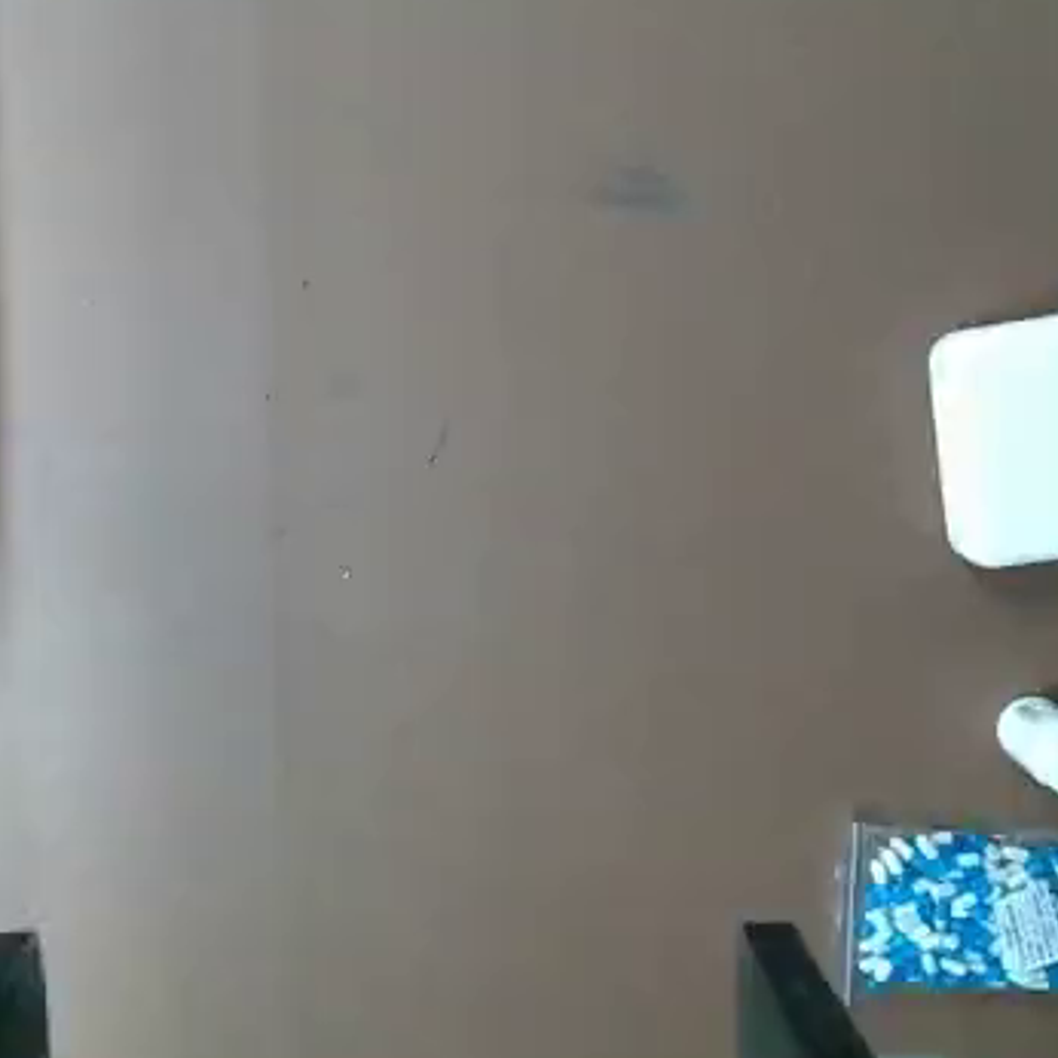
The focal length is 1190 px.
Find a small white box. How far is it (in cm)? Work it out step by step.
Location: (1022, 392)
Opposite edges: (1015, 323), (1046, 559)
Size in the image = sqrt((1046 - 1015)^2 + (559 - 323)^2) = 238 px
Real size: about 10.6 cm
Distance from the camera = focal length * real size / size in the image = 1190 * 10.6 / 238 = 53.0 cm
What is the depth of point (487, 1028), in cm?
60.8
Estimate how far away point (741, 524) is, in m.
0.565
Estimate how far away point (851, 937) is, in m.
0.588
